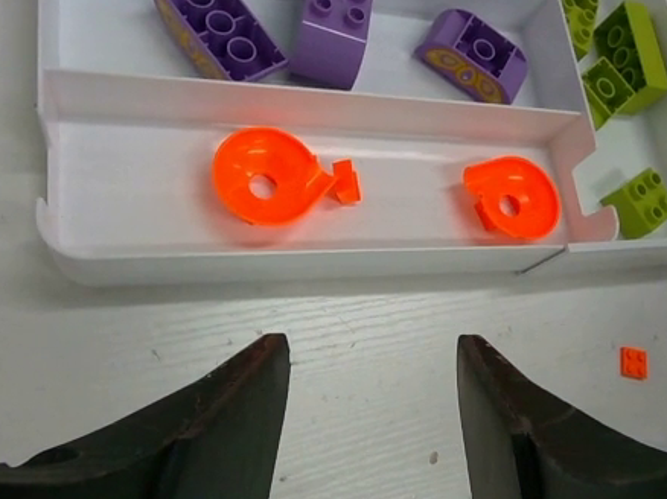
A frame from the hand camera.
Would a 7.1 cm advance of the gripper push its fingertips past the spot where they're even with the white plastic tray near column 131, row 213? Answer: no
If the gripper moved straight forward, would it pass the lego near column 334, row 26 at a distance of at most 1 cm? Answer: no
Should the white plastic tray near column 131, row 213 go down or up in the frame in order to reach the lego near column 334, row 26? Answer: up
The lego near column 334, row 26 doesn't move. Which way, right or left, does the white plastic tray near column 131, row 213 need to travel in the image to reach it? Answer: right
Will the fingertips stop short of the lego near column 334, row 26 if the gripper is pushed forward 7 cm? Answer: yes
